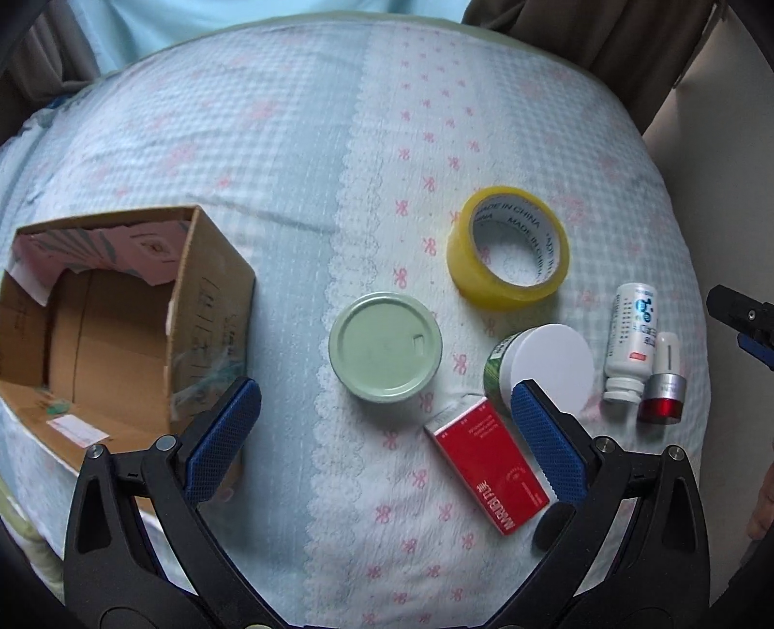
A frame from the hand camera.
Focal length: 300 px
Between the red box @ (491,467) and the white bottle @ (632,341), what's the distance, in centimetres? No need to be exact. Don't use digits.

sixteen centimetres

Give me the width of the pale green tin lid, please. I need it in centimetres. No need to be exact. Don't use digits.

seven centimetres

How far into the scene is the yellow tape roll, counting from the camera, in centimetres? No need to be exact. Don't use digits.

twenty-four centimetres

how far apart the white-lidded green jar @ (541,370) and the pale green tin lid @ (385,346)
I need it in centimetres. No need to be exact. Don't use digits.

ten centimetres

